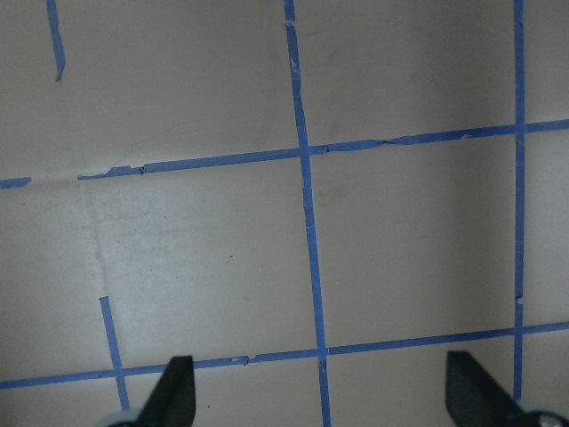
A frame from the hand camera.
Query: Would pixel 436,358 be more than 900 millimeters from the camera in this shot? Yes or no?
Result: no
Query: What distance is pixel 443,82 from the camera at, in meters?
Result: 0.441 meters
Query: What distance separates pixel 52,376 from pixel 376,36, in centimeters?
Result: 54.3 centimeters
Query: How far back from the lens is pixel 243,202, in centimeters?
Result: 46.1 centimeters
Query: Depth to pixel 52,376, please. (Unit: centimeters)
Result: 49.6 centimeters
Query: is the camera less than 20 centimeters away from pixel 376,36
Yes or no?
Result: no
